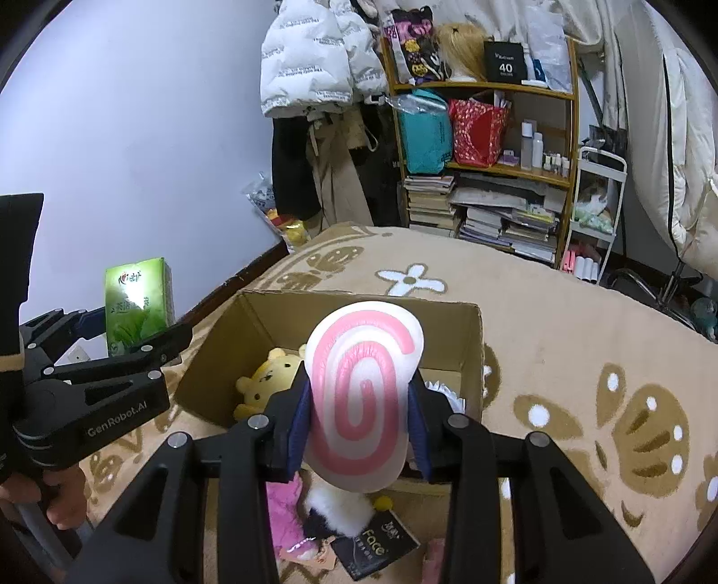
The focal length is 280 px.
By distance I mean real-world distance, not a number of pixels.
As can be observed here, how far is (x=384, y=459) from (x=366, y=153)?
3.926ft

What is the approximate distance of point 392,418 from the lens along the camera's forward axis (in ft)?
0.320

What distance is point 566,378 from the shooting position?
25.0 centimetres

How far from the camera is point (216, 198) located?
103.3 cm

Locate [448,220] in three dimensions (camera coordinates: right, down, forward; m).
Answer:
(0.371, -0.317, 1.070)

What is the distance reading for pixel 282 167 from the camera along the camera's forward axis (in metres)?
0.981

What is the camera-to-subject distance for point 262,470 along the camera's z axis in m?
0.062

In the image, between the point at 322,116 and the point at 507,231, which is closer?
the point at 322,116

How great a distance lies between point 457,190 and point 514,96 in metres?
0.504

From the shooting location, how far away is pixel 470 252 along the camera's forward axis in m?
0.474

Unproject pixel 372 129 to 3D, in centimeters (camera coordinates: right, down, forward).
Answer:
(6.0, -73.2, 104.5)

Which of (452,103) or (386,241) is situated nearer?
(386,241)

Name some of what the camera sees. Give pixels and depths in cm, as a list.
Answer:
- box (251, 333): 30.9 cm
- white furry toy (341, 503): 18.3 cm
- pink-and-white swirl squishy toy (364, 395): 10.0 cm
- beige flower carpet (584, 360): 26.1 cm
- yellow bear plush (269, 382): 26.6 cm
- cluttered bookshelf (485, 180): 92.7 cm

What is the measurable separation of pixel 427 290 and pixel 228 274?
3.600ft

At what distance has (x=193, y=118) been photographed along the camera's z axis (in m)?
0.804

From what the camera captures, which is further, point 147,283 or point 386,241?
point 386,241

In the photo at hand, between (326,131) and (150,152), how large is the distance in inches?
28.14

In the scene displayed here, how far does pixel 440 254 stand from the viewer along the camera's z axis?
483mm
